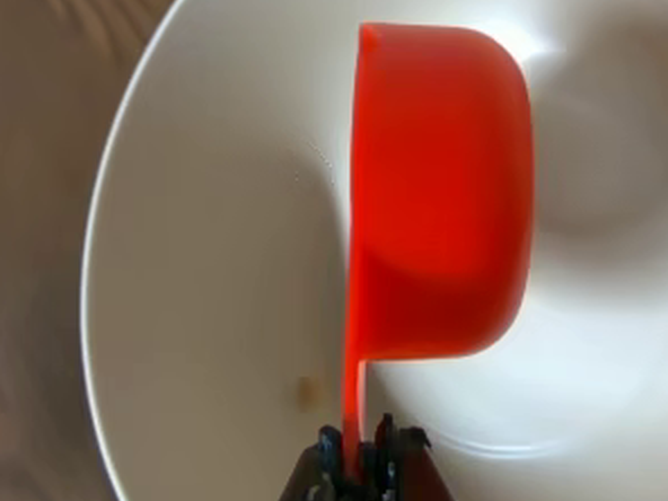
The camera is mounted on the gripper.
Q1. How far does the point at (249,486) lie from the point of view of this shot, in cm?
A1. Approximately 17 cm.

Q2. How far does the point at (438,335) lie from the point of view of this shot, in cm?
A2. Approximately 10 cm.

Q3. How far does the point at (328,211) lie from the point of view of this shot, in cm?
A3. Approximately 22 cm.

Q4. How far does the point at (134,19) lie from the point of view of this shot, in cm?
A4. Approximately 38 cm.

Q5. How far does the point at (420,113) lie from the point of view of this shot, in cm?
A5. Approximately 11 cm.

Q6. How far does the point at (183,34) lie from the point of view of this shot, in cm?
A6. Approximately 19 cm.

